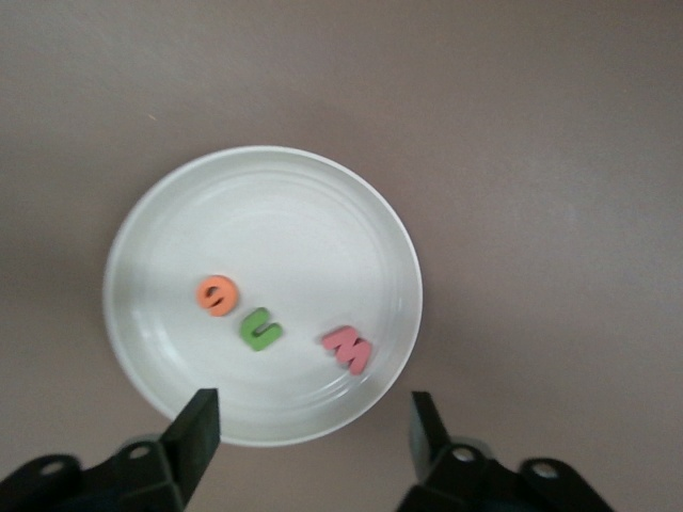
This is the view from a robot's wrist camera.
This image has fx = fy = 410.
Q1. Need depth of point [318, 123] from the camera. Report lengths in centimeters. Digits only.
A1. 27

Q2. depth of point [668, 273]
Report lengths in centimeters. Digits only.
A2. 32

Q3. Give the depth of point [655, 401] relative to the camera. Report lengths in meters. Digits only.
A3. 0.34

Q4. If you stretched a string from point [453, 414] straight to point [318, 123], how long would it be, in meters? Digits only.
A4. 0.24

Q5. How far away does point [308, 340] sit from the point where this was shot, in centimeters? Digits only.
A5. 29

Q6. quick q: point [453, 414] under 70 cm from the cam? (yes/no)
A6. Yes.

